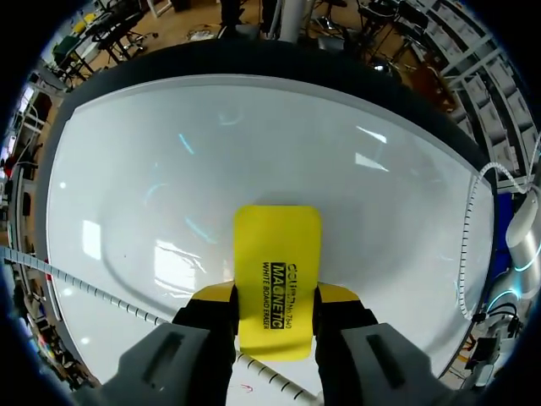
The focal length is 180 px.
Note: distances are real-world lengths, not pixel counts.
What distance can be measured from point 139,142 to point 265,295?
0.531ft

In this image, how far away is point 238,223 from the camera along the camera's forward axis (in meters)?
0.091

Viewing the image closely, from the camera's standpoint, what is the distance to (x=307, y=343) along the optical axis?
0.086 m

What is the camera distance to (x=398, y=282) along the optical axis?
0.128 m

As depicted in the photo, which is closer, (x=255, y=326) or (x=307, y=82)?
(x=255, y=326)

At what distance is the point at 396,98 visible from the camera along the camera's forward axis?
0.142 metres

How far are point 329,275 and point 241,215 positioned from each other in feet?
0.269

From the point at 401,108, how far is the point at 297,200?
0.168 metres

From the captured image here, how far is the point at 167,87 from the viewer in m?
0.124

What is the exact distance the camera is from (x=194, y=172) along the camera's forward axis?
12.2 centimetres

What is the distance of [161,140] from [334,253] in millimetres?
168

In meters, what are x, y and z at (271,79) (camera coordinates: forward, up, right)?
(0.130, 0.114, -0.003)

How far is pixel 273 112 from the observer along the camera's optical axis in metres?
0.129

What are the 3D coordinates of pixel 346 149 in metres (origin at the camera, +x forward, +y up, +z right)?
(0.131, 0.047, 0.058)

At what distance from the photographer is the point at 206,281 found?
11.7 cm

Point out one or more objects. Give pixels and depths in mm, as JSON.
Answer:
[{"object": "whiteboard", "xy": [161, 161], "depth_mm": 120}, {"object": "eraser", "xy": [277, 254], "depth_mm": 90}]

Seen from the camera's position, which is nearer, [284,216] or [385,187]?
[284,216]
